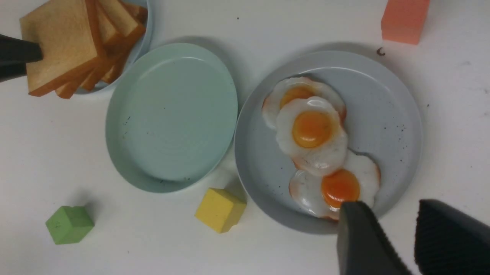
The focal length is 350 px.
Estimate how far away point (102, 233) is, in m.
0.45
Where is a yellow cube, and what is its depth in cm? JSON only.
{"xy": [220, 209], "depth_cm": 35.6}
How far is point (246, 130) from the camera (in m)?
0.39
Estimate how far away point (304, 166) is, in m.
0.35
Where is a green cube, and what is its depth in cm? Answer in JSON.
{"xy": [69, 224], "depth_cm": 42.7}
